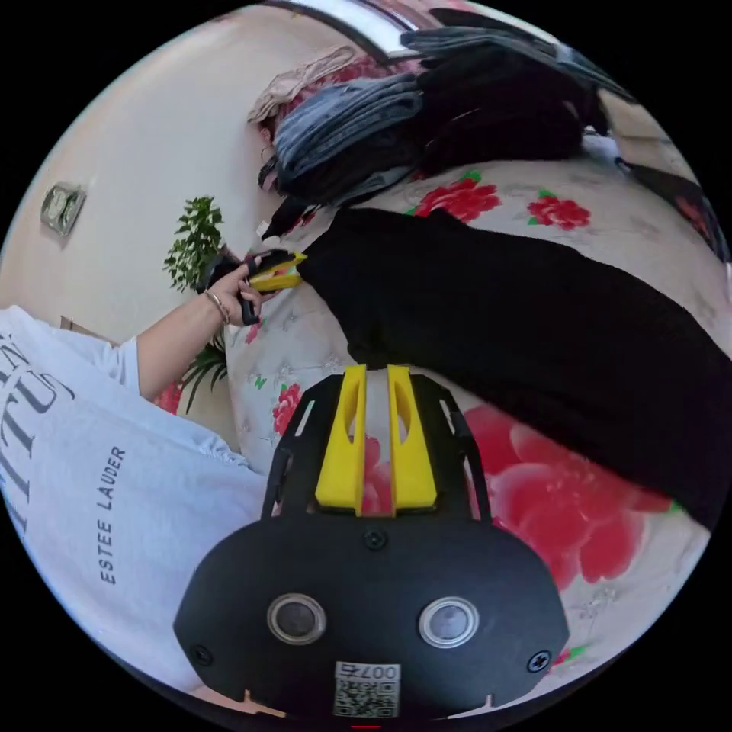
How much more remote from the camera is the spot at pixel (x=283, y=316) than the spot at pixel (x=473, y=407) in mm? It's 310 mm deeper.
Checking: how far is the spot at pixel (x=338, y=322) from the spot at pixel (x=473, y=407) in mm? My estimate is 241 mm.
More than 600 mm between the camera and the spot at pixel (x=338, y=322)? Reply YES or NO. NO
Depth-wise, how much farther is the spot at pixel (x=343, y=311) than the spot at pixel (x=534, y=361) in mm? 177 mm farther.
In the actual world, the spot at pixel (x=321, y=290) is how far from the spot at pixel (x=513, y=521) in mm? My estimate is 426 mm.
